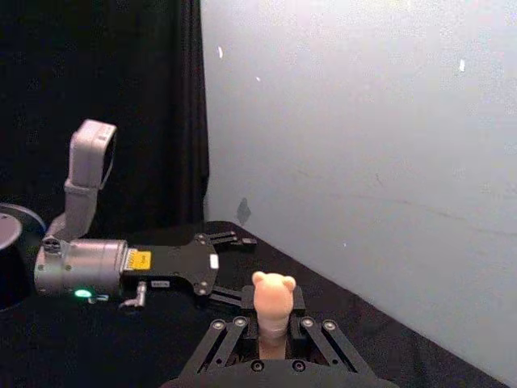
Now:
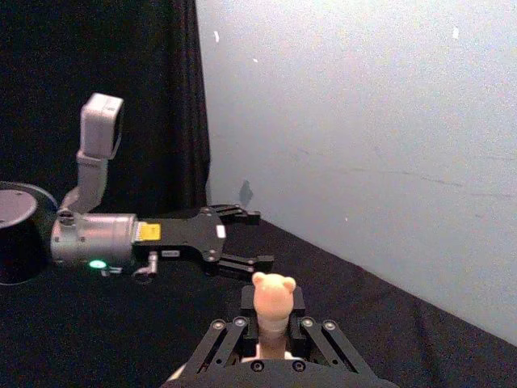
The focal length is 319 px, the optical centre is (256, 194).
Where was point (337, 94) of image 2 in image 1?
[338, 117]
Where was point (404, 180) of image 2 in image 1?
[404, 210]
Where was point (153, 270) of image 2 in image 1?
[141, 302]
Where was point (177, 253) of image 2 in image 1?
[167, 284]
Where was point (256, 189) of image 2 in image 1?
[254, 208]
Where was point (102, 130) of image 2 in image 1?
[91, 160]
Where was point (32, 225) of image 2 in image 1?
[16, 251]
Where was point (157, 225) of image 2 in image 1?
[148, 253]
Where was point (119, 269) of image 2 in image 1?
[107, 297]
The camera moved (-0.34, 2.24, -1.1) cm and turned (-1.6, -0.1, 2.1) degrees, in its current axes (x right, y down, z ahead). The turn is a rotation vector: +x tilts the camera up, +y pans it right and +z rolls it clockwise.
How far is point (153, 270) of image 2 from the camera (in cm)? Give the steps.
Same point in image 1: (141, 302)
Lens distortion: small
Without the rotation = (141, 302) rotated by (1.6, 0.1, -2.1) degrees = (147, 296)
Disparity in y = 296 - 270 = 26 px
Pixels from centre = 296 - 194 = 102 px
Depth = (focal length · move down - pixels from centre · move ahead) / disparity = (319 · 2.24 - 102 · (-1.1)) / 26 = (714.56 - (-112.2)) / 26 = 826.76 / 26 = 31.8 cm
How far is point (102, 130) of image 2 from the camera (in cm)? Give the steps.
Same point in image 1: (91, 160)
Lens distortion: small
Without the rotation = (91, 160) rotated by (1.6, 0.1, -2.1) degrees = (90, 157)
Disparity in y = 157 - 130 = 27 px
Pixels from centre = 157 - 194 = -37 px
Depth = (focal length · move down - pixels from centre · move ahead) / disparity = (319 · 2.24 - (-37) · (-1.1)) / 27 = (714.56 - 40.7) / 27 = 673.86 / 27 = 25.0 cm
